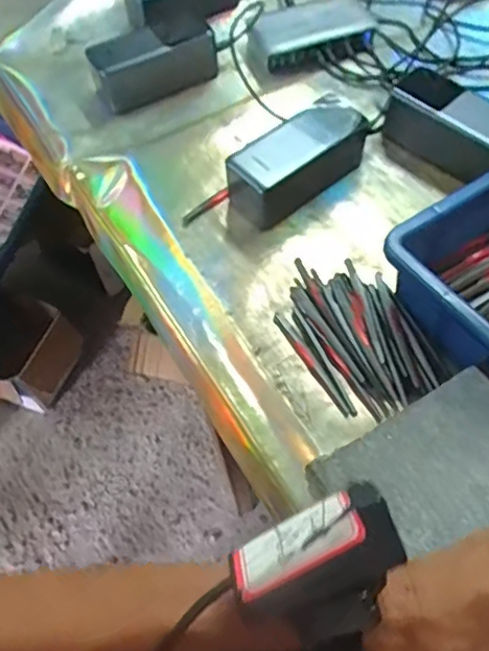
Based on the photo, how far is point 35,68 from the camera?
27.69 inches

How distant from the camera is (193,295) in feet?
1.67

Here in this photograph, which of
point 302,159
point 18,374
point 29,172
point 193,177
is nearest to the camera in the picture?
point 302,159

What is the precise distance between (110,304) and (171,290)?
0.61 meters

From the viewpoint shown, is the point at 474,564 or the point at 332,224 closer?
the point at 474,564

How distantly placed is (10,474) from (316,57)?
0.78m

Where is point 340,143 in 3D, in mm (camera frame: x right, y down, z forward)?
(83, -157, 524)

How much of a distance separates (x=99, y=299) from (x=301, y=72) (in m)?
0.59

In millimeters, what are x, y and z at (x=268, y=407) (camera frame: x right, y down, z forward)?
(18, 63, 451)

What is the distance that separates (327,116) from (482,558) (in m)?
0.40

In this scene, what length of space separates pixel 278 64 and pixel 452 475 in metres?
0.47

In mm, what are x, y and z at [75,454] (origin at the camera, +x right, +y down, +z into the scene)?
(-282, 217, 999)

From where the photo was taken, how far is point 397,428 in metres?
0.37

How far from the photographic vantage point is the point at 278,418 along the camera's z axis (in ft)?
1.45

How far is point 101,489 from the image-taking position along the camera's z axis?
0.96 m

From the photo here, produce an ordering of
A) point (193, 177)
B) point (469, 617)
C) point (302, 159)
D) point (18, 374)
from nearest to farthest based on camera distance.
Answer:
point (469, 617)
point (302, 159)
point (193, 177)
point (18, 374)

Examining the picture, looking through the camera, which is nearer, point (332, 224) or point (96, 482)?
point (332, 224)

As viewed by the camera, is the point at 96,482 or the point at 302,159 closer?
the point at 302,159

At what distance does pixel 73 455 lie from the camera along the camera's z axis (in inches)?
39.28

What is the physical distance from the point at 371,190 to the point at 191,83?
246 mm

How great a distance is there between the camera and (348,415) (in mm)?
439

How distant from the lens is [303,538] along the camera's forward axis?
0.23 metres

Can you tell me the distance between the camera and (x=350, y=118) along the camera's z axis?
52.5cm
